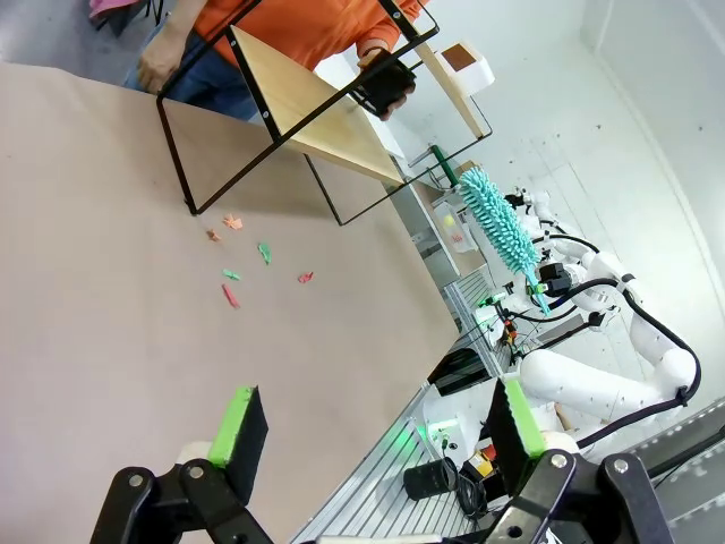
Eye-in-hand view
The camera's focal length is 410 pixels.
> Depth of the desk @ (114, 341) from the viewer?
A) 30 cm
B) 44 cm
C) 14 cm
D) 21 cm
A)
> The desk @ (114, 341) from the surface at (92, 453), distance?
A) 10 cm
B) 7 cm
A)
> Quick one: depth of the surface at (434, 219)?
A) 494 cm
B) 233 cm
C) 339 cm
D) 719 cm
B)
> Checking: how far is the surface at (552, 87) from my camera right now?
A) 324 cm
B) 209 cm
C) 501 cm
A)
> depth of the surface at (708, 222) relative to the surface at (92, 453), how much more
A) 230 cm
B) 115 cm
A)
